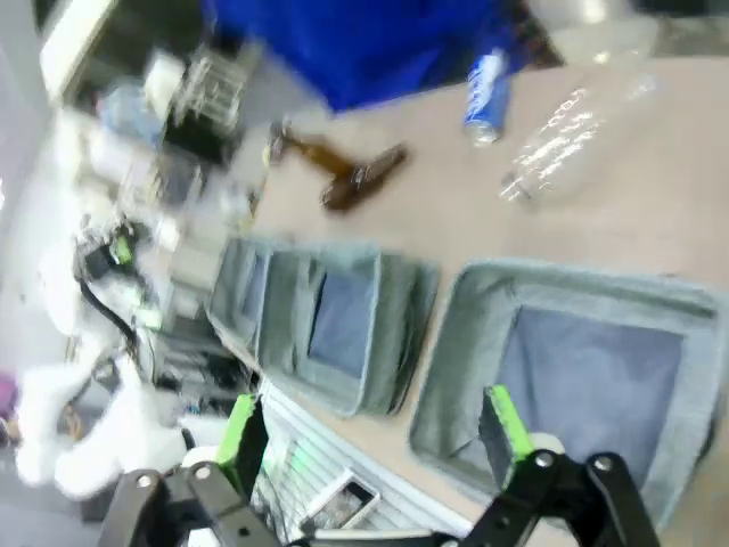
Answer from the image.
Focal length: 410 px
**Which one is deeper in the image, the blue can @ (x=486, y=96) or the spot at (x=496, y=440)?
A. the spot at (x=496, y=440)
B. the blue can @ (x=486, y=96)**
B

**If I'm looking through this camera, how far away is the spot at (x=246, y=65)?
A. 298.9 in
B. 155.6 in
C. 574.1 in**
B

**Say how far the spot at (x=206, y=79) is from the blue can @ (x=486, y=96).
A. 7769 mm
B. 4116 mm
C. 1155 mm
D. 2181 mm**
B

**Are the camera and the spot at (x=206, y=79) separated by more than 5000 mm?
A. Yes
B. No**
B

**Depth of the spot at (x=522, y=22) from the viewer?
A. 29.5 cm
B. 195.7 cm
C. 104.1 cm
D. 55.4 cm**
C

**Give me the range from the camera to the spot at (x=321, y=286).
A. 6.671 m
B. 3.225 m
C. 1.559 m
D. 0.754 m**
D

